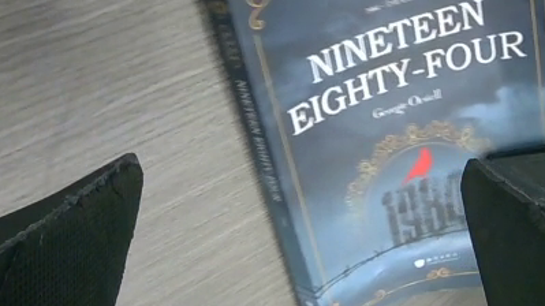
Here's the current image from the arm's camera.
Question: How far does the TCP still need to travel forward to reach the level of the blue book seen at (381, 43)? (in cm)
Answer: approx. 8.9 cm

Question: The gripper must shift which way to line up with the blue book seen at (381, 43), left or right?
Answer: right

